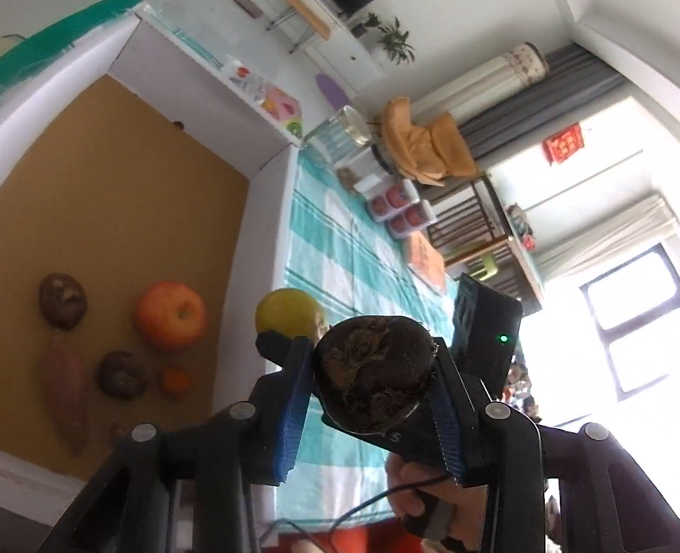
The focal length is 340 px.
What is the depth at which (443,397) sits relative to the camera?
0.281 ft

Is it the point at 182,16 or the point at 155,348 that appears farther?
the point at 182,16

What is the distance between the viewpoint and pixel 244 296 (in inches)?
13.53

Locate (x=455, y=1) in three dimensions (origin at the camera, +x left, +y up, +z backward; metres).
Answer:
(-0.935, 2.320, -2.068)

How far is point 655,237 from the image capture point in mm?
2404

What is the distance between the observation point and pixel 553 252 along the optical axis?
325.3cm

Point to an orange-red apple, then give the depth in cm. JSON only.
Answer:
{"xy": [170, 315], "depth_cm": 26.8}

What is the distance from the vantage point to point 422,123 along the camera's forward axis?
2742 millimetres

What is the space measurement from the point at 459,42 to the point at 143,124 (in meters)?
3.050

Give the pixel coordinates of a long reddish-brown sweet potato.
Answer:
(65, 388)

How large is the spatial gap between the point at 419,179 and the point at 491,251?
0.916 meters

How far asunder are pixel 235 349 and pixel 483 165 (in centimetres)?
279.1

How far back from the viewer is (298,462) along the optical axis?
1.210 ft

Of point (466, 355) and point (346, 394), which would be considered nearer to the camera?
point (346, 394)

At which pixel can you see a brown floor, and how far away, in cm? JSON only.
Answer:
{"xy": [197, 209], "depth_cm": 39.6}

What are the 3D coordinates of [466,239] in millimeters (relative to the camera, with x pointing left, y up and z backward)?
(-987, 282, -2523)

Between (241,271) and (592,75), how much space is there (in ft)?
10.768

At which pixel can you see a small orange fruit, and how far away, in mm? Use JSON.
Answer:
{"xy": [174, 381], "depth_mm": 273}

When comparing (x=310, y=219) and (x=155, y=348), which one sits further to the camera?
(x=310, y=219)

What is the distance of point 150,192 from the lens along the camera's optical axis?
34.4 cm

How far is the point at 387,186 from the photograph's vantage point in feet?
2.680
